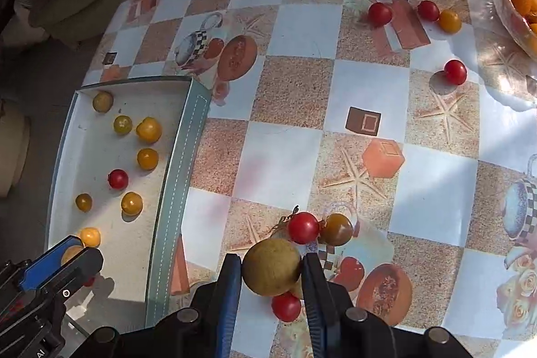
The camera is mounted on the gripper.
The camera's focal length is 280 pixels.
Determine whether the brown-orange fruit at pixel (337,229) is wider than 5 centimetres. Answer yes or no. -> No
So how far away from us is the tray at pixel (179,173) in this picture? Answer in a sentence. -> The tray at pixel (179,173) sits 22.8 centimetres from the camera.
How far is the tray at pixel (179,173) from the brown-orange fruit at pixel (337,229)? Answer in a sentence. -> The distance separating the tray at pixel (179,173) and the brown-orange fruit at pixel (337,229) is roughly 13.6 centimetres.
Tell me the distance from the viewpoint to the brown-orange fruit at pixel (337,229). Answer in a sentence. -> The brown-orange fruit at pixel (337,229) is at a depth of 18.1 centimetres.
